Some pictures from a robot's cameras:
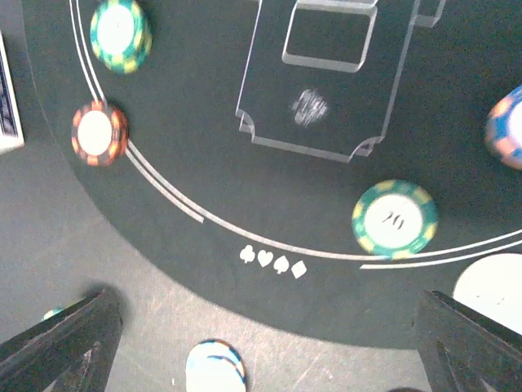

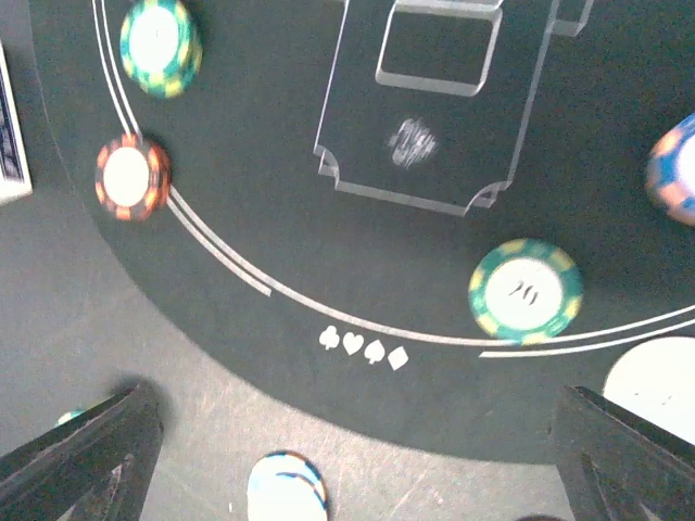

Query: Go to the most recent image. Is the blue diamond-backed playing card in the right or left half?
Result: Left.
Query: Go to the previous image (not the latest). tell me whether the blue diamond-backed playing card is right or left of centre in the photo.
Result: Left.
